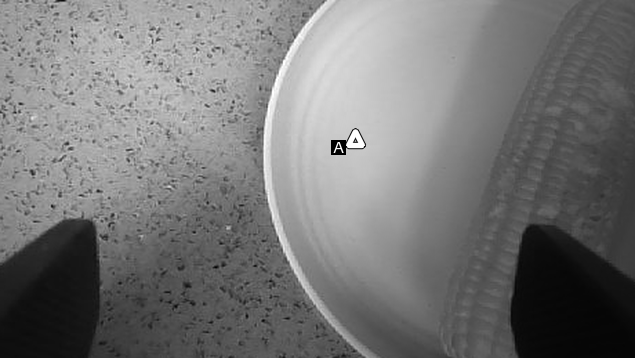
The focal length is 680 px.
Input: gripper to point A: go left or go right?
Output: right
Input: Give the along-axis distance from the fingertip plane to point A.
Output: around 16.4cm
